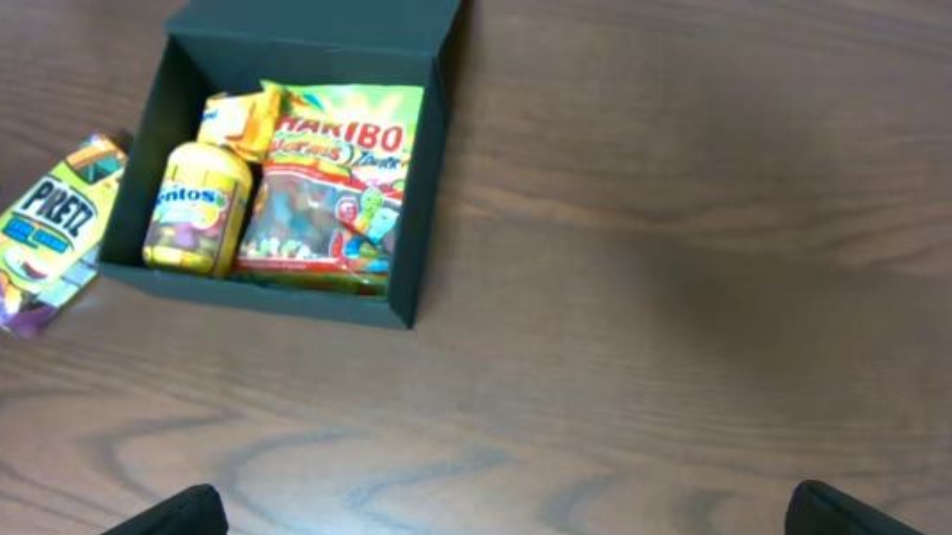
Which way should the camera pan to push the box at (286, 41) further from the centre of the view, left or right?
right

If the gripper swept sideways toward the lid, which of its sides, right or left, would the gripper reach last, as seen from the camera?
left

